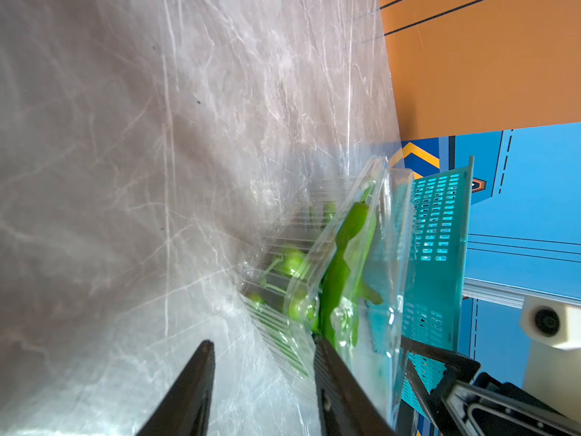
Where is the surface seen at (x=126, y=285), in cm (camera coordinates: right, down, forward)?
(-6.8, 2.6, 9.5)

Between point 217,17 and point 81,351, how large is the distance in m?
0.154

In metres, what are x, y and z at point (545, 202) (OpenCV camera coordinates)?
(0.493, -0.029, 0.526)

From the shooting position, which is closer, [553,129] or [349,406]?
[349,406]

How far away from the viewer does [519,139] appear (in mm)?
447

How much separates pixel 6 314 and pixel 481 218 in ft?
2.496

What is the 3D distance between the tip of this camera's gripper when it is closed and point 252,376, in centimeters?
9.0

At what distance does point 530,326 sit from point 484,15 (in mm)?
352

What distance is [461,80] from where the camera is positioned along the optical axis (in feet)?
1.322

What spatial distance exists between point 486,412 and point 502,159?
0.457 meters

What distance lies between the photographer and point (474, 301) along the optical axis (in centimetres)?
84.3

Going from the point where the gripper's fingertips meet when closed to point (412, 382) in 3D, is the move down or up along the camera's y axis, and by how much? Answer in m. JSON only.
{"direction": "down", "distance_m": 0.098}

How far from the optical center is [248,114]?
146 mm

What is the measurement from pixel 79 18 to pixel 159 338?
122 millimetres

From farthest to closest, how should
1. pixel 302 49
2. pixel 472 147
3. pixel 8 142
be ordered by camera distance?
pixel 472 147 → pixel 302 49 → pixel 8 142

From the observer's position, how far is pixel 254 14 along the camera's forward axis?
5.67 inches

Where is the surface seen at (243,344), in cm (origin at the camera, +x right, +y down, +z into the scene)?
(-3.1, 7.7, 15.7)

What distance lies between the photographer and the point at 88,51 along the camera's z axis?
0.079 metres

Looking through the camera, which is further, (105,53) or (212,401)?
(212,401)

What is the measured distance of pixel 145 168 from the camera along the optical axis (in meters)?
0.098

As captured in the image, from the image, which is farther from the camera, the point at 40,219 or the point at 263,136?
the point at 263,136

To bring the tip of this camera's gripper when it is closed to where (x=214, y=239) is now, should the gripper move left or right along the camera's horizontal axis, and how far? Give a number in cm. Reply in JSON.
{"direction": "left", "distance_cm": 3.3}

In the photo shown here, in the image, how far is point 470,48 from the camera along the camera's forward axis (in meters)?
0.368

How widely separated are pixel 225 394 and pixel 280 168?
141 millimetres

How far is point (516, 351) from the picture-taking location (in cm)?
73.1

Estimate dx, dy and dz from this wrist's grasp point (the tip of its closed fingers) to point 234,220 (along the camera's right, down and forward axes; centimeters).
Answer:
(-2.4, -4.8, 4.7)

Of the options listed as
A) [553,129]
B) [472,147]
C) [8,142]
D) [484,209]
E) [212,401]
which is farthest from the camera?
[484,209]
